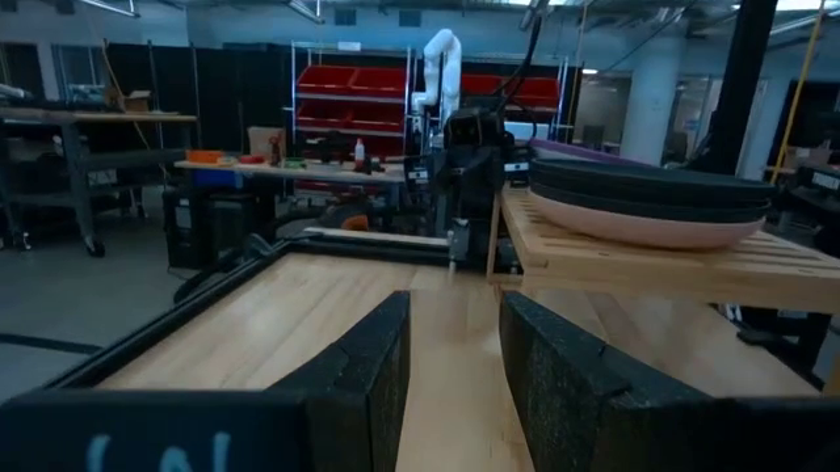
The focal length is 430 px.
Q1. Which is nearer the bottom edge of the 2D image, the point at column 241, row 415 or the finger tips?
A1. The point at column 241, row 415.

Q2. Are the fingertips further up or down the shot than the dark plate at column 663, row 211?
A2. Down.

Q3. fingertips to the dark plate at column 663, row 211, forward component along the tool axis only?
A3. Approximately 0.200 metres.

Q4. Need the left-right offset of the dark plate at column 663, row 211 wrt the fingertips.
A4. 0.164 metres to the right.

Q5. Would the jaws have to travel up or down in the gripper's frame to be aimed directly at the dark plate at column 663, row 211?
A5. Down.

